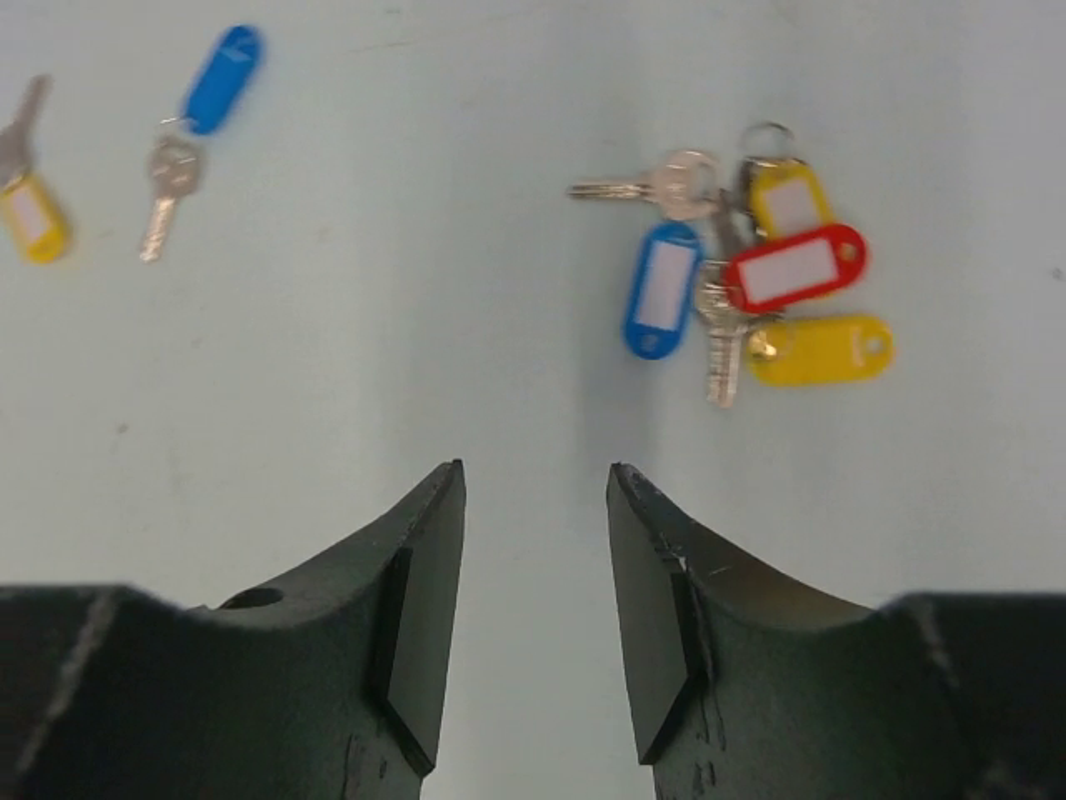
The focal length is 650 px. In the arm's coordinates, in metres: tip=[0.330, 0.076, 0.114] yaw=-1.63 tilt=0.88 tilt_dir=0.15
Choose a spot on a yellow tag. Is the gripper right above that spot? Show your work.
Yellow tag: at (838, 349)
Going straight down, the gripper lands at: (603, 439)
Offset right in the image ~ 0.082 m
Offset up in the image ~ 0.033 m
Image right, in the arm's axes = (cos(yaw), sin(yaw)) = (cos(-1.63), sin(-1.63)) = (-0.059, -0.998)
Image up, in the arm's axes = (-sin(yaw), cos(yaw)) = (0.998, -0.059)
Move = offset right * image right + offset up * image up = 0.082 * (-0.059, -0.998) + 0.033 * (0.998, -0.059) = (0.028, -0.084) m
Target = tip + move = (0.330, 0.076) + (0.028, -0.084) = (0.358, -0.008) m
Distance to move = sqrt(0.028**2 + (-0.084)**2) = 0.089 m
Lined up (within 0.02 m)? 0.089 >= 0.02, so no
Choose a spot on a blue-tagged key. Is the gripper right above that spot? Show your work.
Blue-tagged key: at (672, 254)
Going straight down, the gripper lands at: (603, 439)
Offset right in the image ~ 0.026 m
Offset up in the image ~ 0.068 m
Image right, in the arm's axes = (cos(yaw), sin(yaw)) = (cos(-1.63), sin(-1.63)) = (-0.059, -0.998)
Image up, in the arm's axes = (-sin(yaw), cos(yaw)) = (0.998, -0.059)
Move = offset right * image right + offset up * image up = 0.026 * (-0.059, -0.998) + 0.068 * (0.998, -0.059) = (0.066, -0.030) m
Target = tip + move = (0.330, 0.076) + (0.066, -0.030) = (0.396, 0.046) m
Distance to move = sqrt(0.066**2 + (-0.030)**2) = 0.072 m
Lined up (within 0.02 m)? 0.072 >= 0.02, so no
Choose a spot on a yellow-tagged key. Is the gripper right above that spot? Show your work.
Yellow-tagged key: at (787, 199)
Going straight down, the gripper lands at: (603, 439)
Offset right in the image ~ 0.065 m
Offset up in the image ~ 0.085 m
Image right, in the arm's axes = (cos(yaw), sin(yaw)) = (cos(-1.63), sin(-1.63)) = (-0.059, -0.998)
Image up, in the arm's axes = (-sin(yaw), cos(yaw)) = (0.998, -0.059)
Move = offset right * image right + offset up * image up = 0.065 * (-0.059, -0.998) + 0.085 * (0.998, -0.059) = (0.081, -0.070) m
Target = tip + move = (0.330, 0.076) + (0.081, -0.070) = (0.411, 0.006) m
Distance to move = sqrt(0.081**2 + (-0.070)**2) = 0.107 m
Lined up (within 0.02 m)? 0.107 >= 0.02, so no
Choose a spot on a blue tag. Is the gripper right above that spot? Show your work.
Blue tag: at (224, 79)
Going straight down, the gripper lands at: (603, 439)
Offset right in the image ~ -0.153 m
Offset up in the image ~ 0.146 m
Image right, in the arm's axes = (cos(yaw), sin(yaw)) = (cos(-1.63), sin(-1.63)) = (-0.059, -0.998)
Image up, in the arm's axes = (-sin(yaw), cos(yaw)) = (0.998, -0.059)
Move = offset right * image right + offset up * image up = -0.153 * (-0.059, -0.998) + 0.146 * (0.998, -0.059) = (0.155, 0.144) m
Target = tip + move = (0.330, 0.076) + (0.155, 0.144) = (0.485, 0.220) m
Distance to move = sqrt(0.155**2 + 0.144**2) = 0.212 m
Lined up (within 0.02 m)? 0.212 >= 0.02, so no
